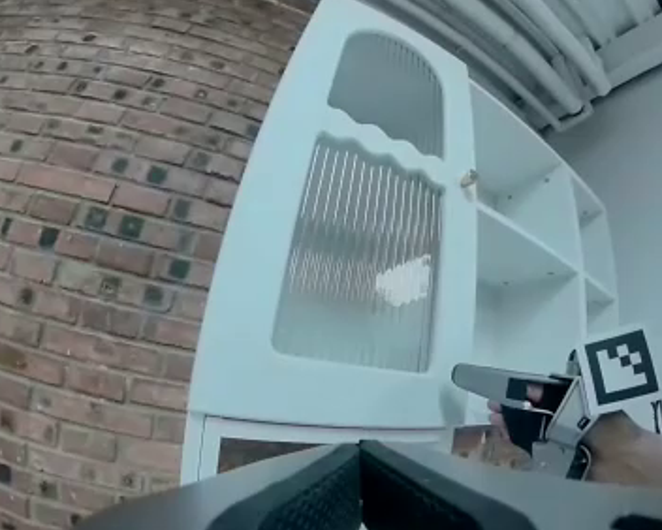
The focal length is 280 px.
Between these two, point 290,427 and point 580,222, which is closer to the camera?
point 290,427

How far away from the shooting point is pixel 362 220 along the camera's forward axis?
30.6 cm

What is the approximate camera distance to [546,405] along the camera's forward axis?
0.652 ft

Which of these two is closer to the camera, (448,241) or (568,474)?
(568,474)

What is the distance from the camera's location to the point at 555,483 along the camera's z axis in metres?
0.050

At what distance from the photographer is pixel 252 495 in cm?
6.1

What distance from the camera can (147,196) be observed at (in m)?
0.511

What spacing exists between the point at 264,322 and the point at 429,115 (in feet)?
1.222

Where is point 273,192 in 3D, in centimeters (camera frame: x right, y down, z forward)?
(-5.5, -7.0, 26.8)

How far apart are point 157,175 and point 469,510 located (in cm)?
66.0

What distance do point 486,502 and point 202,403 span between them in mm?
218

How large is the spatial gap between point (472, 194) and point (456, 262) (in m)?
0.117

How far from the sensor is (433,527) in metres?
0.056

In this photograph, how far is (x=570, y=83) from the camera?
0.944 meters

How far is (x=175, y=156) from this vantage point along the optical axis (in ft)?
1.804

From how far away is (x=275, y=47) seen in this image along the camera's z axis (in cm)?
72.1

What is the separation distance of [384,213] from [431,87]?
0.892 ft

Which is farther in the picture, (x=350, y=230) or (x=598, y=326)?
(x=598, y=326)

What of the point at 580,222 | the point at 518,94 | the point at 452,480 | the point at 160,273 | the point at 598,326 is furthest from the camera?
the point at 518,94

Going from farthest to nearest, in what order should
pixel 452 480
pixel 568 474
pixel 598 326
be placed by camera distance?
1. pixel 598 326
2. pixel 568 474
3. pixel 452 480

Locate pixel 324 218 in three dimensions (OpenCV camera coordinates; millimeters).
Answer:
(-7, -47, 289)

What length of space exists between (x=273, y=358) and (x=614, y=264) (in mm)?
975

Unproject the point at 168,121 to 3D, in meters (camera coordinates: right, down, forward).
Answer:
(-0.359, -0.322, 0.560)
